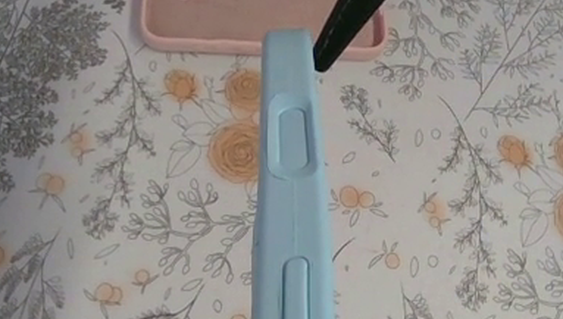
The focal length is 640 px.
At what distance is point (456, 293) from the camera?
0.344 m

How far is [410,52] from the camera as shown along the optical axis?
0.405 m

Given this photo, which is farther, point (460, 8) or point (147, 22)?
point (460, 8)

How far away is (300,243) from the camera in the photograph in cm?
9.9

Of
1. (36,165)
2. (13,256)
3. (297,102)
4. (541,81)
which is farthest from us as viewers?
(541,81)

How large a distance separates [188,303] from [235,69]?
5.62 inches

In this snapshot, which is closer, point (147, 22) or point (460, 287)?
point (460, 287)

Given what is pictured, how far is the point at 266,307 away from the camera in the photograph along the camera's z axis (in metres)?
0.090

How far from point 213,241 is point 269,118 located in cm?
22.3

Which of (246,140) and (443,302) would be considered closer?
(443,302)

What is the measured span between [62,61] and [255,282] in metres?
0.317

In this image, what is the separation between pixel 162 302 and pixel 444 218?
16.2cm

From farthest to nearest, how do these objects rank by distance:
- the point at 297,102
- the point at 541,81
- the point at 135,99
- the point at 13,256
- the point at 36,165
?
the point at 541,81 > the point at 135,99 > the point at 36,165 > the point at 13,256 > the point at 297,102

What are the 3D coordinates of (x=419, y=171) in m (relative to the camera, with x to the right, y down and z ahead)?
(0.080, 0.007, 0.372)

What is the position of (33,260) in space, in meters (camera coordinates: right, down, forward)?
(-0.128, 0.052, 0.326)

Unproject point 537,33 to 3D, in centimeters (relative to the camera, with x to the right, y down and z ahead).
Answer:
(17.0, -8.4, 42.4)

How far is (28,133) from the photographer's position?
13.95 inches

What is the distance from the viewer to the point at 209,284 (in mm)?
331

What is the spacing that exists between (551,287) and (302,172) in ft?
0.946

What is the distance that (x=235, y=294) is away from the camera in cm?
33.0

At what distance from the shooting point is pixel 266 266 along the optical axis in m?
0.096

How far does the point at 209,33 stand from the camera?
0.393m
